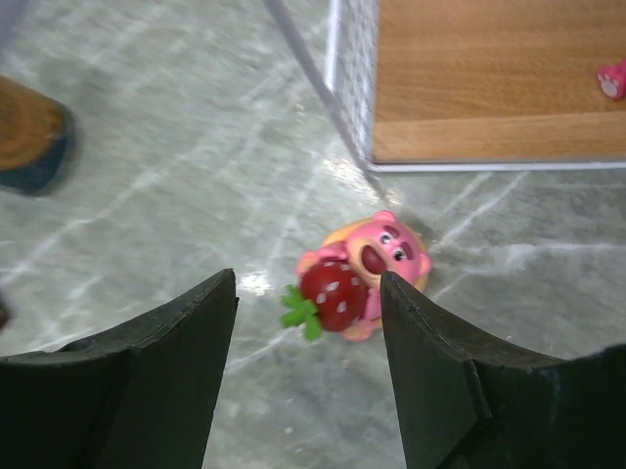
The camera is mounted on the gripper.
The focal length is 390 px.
Hey, is the red-and-white toy within 3 in of your fingertips right now? Answer yes or no.
no
How far should you strafe to line up with the strawberry at x=329, y=300, in inches? Digits only. Use signs: + is right.
0.3
